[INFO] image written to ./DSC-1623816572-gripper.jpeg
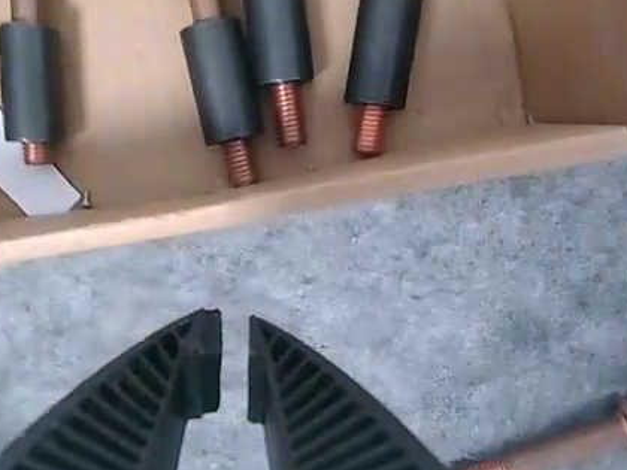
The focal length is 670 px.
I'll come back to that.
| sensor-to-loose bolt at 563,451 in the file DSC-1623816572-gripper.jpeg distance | 213 mm. |
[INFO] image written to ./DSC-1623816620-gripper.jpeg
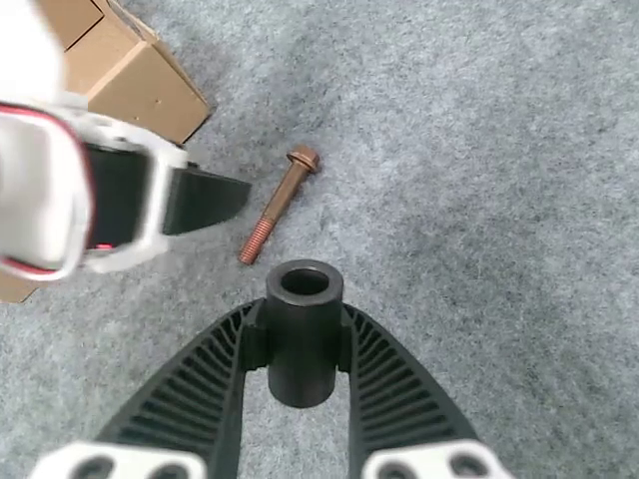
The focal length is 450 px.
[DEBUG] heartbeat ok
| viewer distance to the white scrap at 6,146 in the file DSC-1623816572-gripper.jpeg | 207 mm. |
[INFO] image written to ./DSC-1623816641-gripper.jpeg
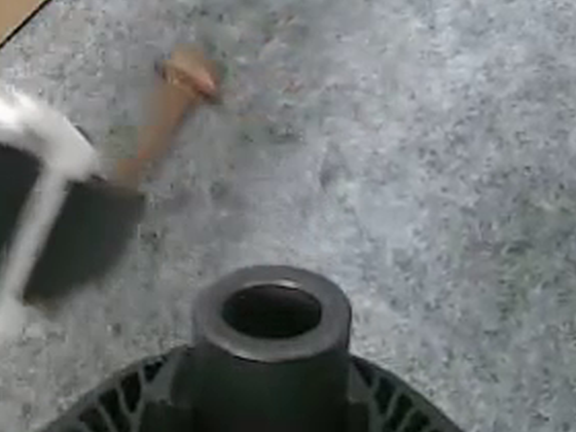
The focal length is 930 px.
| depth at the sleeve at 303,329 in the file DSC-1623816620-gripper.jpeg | 113 mm. |
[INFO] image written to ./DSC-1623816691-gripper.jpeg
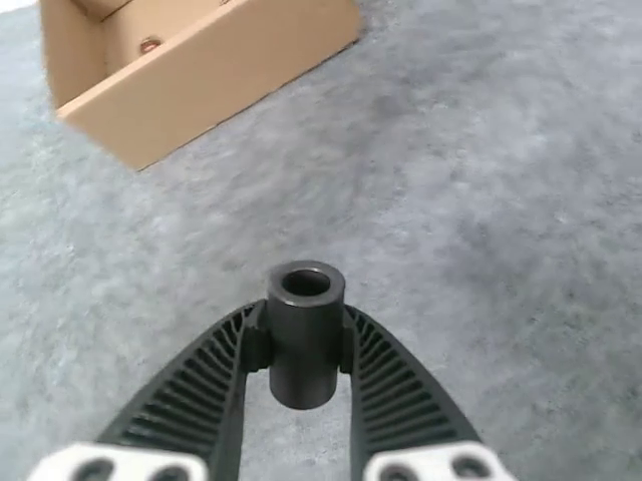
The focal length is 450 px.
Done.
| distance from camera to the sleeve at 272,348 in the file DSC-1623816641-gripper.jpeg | 109 mm. |
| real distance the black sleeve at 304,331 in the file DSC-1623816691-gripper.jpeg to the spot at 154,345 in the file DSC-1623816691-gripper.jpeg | 188 mm. |
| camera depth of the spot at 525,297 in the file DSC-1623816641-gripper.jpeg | 222 mm. |
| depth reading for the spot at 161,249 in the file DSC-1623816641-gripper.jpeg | 261 mm. |
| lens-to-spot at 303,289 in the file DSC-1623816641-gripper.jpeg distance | 123 mm. |
